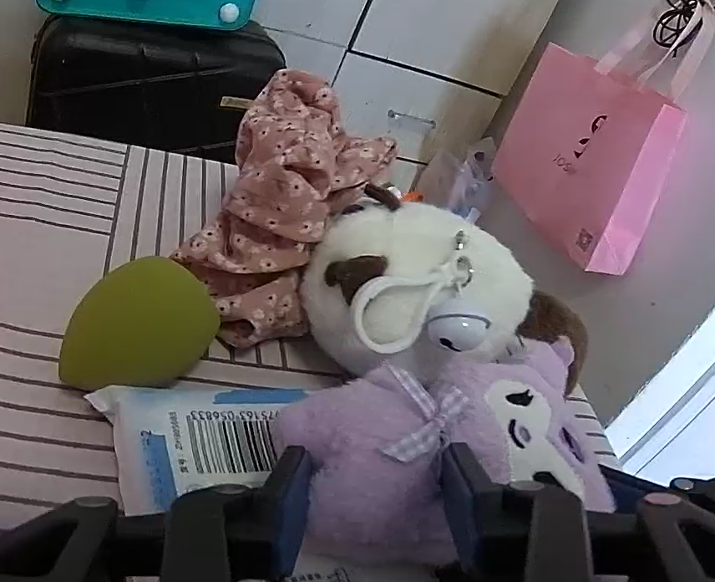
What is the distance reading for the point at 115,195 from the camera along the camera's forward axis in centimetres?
26.7

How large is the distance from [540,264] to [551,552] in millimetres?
978

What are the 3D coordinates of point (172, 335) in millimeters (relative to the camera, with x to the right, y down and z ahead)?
(-57, 13, 185)

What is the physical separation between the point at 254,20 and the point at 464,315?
902mm

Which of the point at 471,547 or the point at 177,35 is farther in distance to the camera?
the point at 177,35

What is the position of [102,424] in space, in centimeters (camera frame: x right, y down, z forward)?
(-8.0, 4.1, 18.1)

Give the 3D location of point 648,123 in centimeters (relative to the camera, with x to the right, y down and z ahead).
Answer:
(37.6, -22.1, 72.9)

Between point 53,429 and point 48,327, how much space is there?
43 millimetres

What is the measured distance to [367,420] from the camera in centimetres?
16.2

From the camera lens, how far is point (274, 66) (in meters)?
0.81

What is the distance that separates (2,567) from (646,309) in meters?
0.84

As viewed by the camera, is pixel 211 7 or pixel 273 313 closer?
pixel 273 313

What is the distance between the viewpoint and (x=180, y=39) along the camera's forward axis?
0.75 m

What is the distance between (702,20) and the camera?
717mm

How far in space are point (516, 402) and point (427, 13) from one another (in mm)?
984

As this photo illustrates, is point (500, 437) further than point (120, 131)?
No

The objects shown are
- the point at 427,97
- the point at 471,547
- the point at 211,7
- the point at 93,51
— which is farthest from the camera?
the point at 427,97

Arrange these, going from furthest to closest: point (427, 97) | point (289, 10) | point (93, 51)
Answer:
point (427, 97), point (289, 10), point (93, 51)

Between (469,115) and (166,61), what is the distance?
0.65 meters

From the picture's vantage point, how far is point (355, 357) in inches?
8.03

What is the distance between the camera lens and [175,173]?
0.974 ft

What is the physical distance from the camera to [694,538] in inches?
3.41

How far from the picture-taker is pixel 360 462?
0.15 meters
